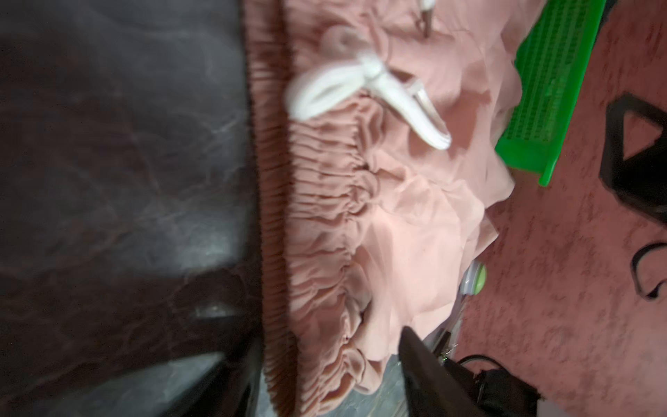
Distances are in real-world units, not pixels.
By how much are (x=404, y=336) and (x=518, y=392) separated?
43.5 cm

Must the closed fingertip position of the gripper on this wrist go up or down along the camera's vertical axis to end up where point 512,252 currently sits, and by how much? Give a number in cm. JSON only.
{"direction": "down", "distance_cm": 6.2}

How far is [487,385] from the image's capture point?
1.194 ft

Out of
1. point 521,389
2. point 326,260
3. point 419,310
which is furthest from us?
point 521,389

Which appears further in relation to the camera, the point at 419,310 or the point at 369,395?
the point at 369,395

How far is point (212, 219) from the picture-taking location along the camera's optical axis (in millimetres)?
73

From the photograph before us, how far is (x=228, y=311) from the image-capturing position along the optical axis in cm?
8.5

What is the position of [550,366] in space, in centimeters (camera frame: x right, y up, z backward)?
(54.7, -37.1, -58.4)

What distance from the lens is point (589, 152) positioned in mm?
537

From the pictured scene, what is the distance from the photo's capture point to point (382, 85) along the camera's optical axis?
0.260ft

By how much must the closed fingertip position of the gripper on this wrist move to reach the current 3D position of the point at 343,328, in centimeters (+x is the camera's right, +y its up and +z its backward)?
(0.6, 0.4, -0.2)

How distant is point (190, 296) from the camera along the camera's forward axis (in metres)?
0.07

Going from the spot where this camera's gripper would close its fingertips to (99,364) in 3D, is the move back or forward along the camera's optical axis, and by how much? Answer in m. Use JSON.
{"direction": "back", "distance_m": 0.035}

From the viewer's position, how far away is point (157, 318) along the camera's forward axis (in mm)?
67

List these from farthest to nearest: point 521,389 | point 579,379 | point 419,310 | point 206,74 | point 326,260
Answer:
1. point 579,379
2. point 521,389
3. point 419,310
4. point 326,260
5. point 206,74

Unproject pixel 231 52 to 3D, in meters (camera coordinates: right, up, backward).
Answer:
(-0.028, 0.041, -0.067)

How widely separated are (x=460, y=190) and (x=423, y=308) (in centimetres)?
9.9

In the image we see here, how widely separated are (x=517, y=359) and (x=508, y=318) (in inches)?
3.95

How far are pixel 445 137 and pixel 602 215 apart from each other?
0.70 m

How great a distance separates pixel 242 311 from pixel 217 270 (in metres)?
0.02

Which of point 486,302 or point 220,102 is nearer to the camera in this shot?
point 220,102

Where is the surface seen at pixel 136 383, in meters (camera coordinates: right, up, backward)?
(-0.055, -0.047, -0.066)

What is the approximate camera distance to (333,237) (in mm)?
89

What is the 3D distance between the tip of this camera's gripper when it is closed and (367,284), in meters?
0.03

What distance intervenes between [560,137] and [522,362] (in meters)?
0.58

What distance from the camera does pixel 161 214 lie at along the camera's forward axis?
63 millimetres

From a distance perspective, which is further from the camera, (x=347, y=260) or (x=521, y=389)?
(x=521, y=389)
